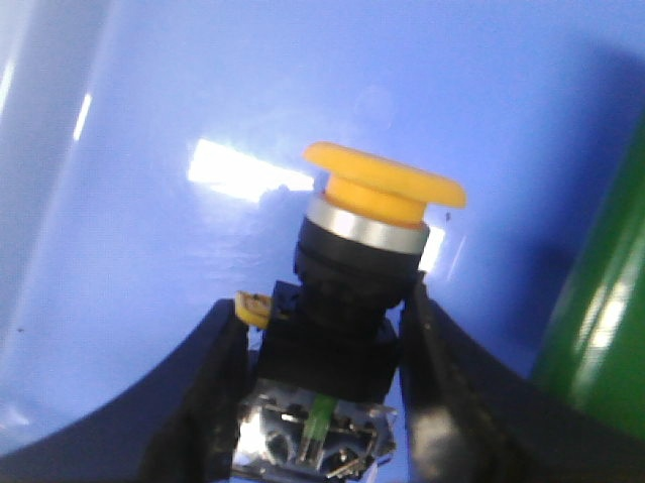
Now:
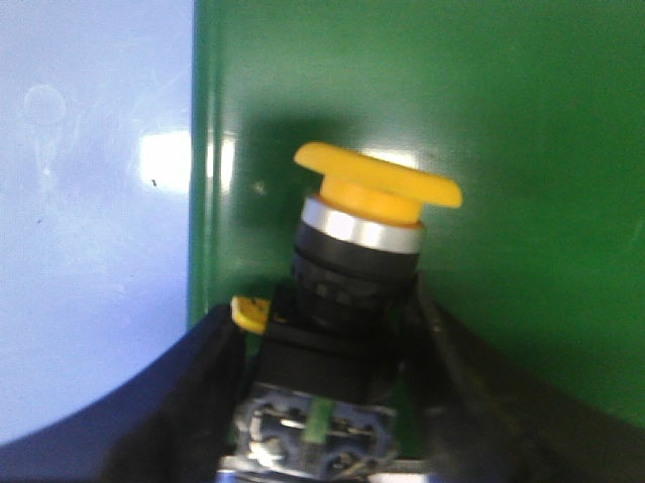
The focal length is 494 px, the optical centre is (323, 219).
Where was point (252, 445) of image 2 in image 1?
moved
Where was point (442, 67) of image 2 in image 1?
out of view
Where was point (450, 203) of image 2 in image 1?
moved
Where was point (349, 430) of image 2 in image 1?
moved
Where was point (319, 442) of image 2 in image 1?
moved
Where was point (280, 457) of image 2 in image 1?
moved
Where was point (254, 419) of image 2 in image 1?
moved
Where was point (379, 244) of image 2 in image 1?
moved
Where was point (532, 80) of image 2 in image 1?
out of view
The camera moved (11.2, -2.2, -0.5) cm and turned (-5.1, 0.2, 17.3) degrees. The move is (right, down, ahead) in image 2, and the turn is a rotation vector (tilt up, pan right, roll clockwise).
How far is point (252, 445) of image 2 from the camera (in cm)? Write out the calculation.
In image 1: it moved, so can't triangulate
Depth ≈ 11.0 cm
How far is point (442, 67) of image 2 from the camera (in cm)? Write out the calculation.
In image 1: out of view, so can't triangulate
Depth ≈ 13.7 cm
